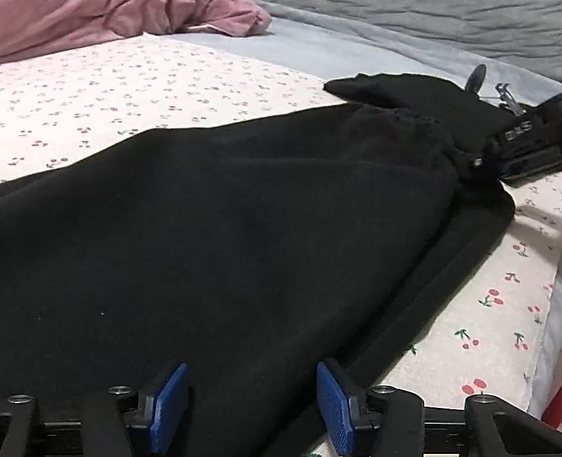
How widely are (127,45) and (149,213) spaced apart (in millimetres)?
653

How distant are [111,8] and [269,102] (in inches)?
19.31

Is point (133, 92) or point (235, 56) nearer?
point (133, 92)

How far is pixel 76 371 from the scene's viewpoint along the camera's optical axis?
145mm

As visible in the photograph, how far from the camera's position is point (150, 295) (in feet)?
0.594

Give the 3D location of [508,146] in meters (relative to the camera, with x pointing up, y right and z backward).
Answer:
(0.056, 0.151, -0.273)

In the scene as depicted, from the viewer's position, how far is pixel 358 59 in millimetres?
913

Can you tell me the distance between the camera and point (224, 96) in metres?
0.519

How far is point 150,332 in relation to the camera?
0.166 metres

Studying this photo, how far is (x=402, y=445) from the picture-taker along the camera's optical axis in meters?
0.075

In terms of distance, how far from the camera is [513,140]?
0.269m

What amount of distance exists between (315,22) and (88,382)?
1223mm

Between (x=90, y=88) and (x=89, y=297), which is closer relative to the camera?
(x=89, y=297)

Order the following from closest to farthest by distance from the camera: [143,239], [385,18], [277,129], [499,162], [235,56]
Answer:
[143,239] → [499,162] → [277,129] → [235,56] → [385,18]

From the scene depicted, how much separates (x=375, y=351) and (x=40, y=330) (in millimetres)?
133

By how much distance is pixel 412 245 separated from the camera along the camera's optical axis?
24.3cm

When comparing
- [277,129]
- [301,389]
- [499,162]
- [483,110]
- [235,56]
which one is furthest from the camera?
[235,56]

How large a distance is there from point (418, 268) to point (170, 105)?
12.86 inches

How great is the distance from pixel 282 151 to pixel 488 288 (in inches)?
6.48

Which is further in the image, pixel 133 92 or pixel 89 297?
pixel 133 92

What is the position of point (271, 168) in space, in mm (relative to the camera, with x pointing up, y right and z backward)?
(37, -6, -283)

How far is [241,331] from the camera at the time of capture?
17.3cm

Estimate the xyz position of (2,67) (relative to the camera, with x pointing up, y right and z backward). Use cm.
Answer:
(25.7, -42.5, -58.0)
